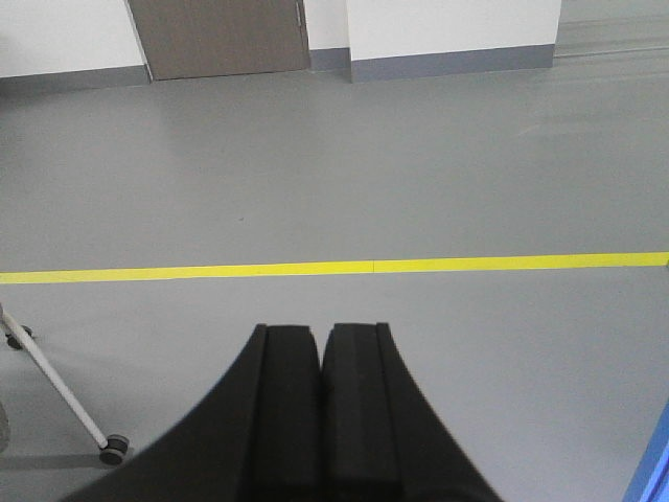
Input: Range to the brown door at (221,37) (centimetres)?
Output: 285.3 centimetres
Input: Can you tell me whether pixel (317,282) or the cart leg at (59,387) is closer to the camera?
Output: the cart leg at (59,387)
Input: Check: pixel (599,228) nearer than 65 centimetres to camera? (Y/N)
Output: N
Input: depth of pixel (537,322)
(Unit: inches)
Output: 49.6 inches
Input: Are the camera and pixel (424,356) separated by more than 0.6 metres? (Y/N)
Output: Y
